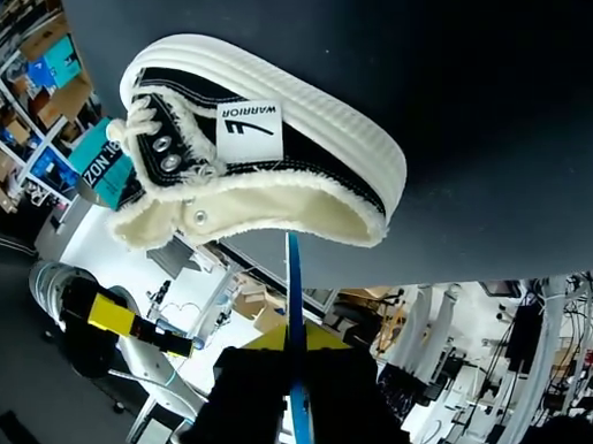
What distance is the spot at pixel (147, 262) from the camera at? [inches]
113.3in
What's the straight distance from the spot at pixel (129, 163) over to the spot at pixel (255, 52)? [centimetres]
43.1cm
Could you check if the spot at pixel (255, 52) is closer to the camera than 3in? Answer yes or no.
No
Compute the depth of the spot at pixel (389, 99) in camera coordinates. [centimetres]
11.1cm
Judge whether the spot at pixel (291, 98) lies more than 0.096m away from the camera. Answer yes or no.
Yes
